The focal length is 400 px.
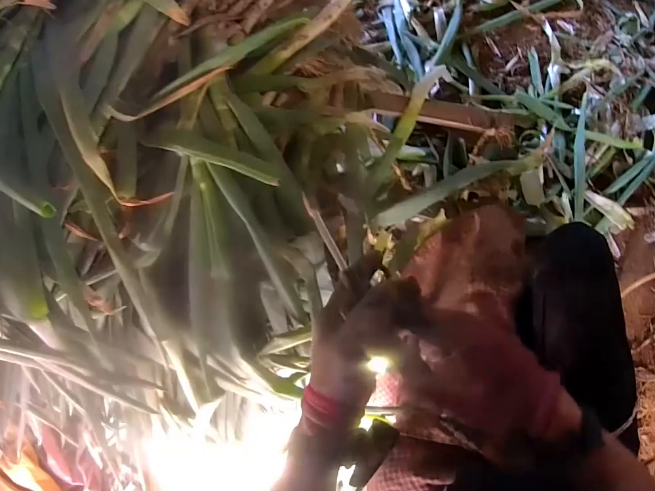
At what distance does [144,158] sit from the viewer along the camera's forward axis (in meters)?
0.47

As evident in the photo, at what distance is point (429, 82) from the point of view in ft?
2.25

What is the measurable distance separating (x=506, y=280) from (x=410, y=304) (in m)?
0.21

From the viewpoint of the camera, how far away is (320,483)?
0.33m

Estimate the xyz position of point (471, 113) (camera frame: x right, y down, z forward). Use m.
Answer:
(0.255, -0.222, 0.638)

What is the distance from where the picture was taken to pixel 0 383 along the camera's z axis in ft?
1.35

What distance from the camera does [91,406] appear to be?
20.56 inches

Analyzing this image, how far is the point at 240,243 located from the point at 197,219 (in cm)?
6.0

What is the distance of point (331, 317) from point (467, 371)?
125mm

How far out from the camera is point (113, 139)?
0.46 m

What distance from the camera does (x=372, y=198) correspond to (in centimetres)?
67.9

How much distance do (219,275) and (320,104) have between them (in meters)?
0.35

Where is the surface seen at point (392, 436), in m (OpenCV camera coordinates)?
(0.065, 0.179, 0.344)

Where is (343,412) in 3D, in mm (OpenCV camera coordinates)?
(17, 143, 326)

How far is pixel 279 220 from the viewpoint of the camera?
527mm

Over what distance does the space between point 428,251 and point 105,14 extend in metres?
0.57

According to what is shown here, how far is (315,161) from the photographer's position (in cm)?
67.5
